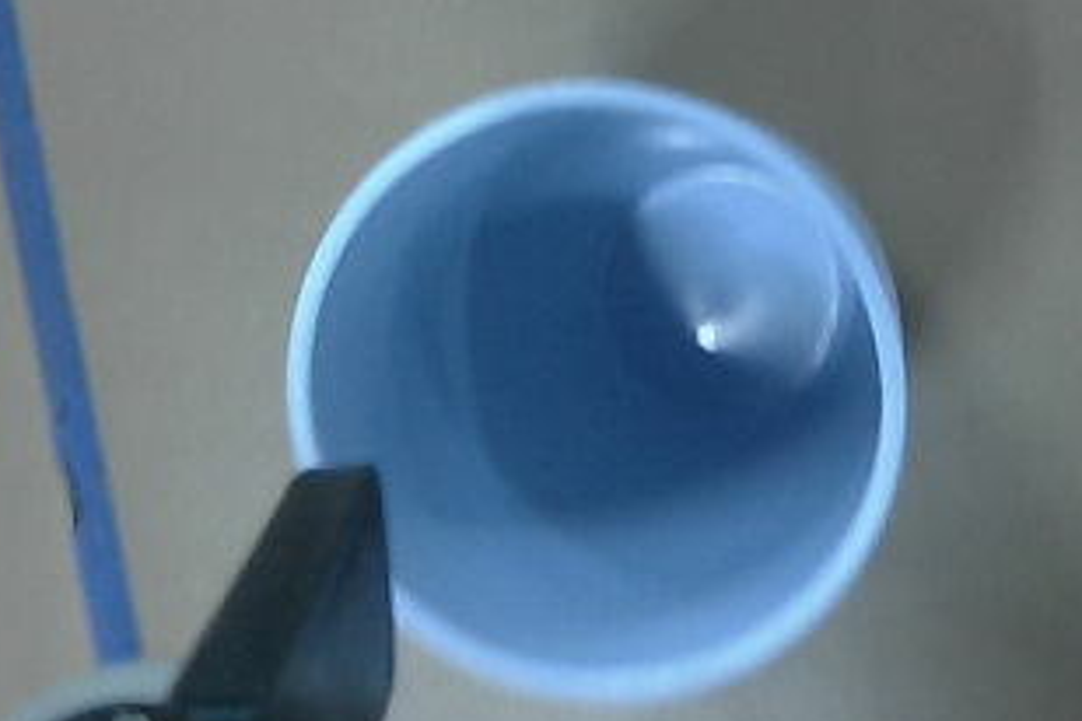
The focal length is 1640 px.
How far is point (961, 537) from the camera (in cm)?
30.1
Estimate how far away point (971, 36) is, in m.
0.299
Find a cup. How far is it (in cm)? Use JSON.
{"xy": [600, 320], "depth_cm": 30.1}
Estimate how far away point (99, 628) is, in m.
0.325
